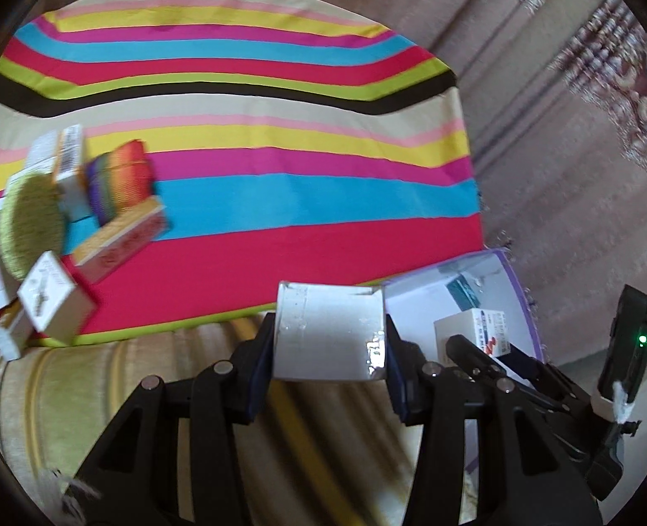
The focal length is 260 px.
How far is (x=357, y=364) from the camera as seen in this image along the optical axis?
0.289ft

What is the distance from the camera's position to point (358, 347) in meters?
0.090

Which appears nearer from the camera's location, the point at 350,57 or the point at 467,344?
the point at 467,344

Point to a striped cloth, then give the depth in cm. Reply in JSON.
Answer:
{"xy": [283, 201], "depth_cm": 23.5}

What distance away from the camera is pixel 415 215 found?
0.312m

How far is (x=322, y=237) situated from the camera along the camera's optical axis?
234mm

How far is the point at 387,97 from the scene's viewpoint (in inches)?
16.13

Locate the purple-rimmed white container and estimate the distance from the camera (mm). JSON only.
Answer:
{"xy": [521, 293], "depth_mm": 345}

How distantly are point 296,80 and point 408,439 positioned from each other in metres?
0.502

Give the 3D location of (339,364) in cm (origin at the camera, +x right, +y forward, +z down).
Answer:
(0.6, 8.8, 3.7)

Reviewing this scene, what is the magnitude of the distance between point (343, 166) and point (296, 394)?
0.258 meters

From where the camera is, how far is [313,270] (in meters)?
0.215

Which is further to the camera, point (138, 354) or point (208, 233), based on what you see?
point (208, 233)

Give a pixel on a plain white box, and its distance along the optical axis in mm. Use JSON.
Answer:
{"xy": [330, 332], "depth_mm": 91}

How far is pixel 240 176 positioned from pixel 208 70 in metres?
0.262

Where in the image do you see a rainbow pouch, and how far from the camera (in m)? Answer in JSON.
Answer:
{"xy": [120, 180], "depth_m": 0.142}

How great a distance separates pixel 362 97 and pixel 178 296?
0.462m

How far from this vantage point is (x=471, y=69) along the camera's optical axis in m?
0.438

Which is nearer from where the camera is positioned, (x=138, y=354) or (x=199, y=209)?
(x=138, y=354)

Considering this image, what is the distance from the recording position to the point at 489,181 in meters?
0.823

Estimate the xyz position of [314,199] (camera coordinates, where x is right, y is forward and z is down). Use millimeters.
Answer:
(-9, 253, -64)
